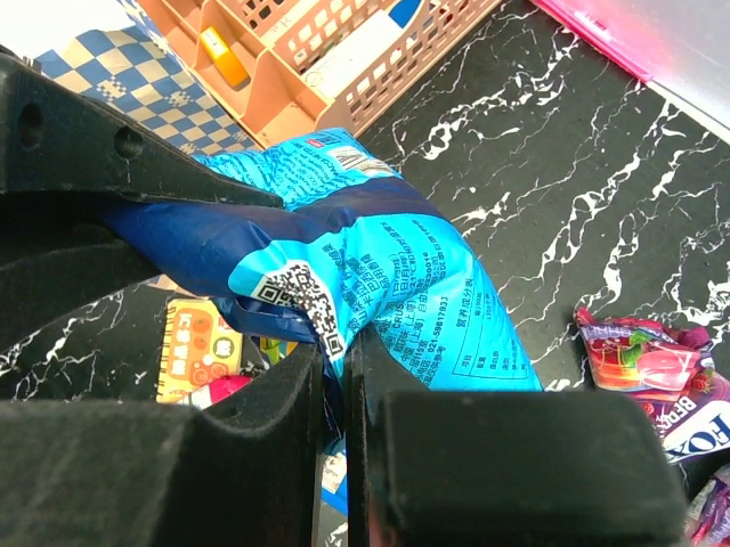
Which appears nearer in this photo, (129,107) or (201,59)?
(129,107)

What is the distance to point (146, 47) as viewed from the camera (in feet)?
0.69

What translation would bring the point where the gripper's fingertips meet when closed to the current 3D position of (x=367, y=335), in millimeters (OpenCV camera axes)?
(9, -1, -26)

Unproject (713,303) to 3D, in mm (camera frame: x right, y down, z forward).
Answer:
(321, 24, 409)

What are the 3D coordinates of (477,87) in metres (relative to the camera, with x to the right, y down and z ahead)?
(0.116, -0.198, 0.464)

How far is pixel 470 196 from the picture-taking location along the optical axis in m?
0.45

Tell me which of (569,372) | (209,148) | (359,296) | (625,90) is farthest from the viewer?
(625,90)

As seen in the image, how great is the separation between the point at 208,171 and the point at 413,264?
0.07 metres

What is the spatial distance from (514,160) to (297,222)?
0.37 meters

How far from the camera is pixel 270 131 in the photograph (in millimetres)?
480

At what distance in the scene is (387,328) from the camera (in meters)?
0.13

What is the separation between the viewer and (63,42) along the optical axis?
198 millimetres

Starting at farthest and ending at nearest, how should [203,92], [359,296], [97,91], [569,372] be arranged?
[569,372] > [203,92] > [97,91] > [359,296]

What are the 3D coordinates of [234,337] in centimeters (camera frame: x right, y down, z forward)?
(-13.1, 6.0, 44.8)

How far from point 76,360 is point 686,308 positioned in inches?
24.05

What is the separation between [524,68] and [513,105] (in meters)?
0.04

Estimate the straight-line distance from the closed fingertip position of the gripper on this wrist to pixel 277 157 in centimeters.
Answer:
9.7

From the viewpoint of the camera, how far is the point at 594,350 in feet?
1.25

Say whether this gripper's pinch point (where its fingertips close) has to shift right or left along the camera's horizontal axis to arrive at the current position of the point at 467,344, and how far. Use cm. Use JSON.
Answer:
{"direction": "right", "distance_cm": 4.2}

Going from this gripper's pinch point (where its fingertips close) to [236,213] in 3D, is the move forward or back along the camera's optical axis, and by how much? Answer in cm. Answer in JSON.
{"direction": "back", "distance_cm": 2.3}

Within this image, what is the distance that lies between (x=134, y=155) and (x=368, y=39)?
38.7 centimetres

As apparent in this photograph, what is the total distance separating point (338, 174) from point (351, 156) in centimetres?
1.9

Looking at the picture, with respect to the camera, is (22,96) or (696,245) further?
(696,245)

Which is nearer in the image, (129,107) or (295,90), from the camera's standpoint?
(129,107)

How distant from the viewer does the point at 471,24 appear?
0.47 meters

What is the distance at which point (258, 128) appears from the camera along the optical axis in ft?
1.56

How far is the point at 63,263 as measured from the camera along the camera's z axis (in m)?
0.10
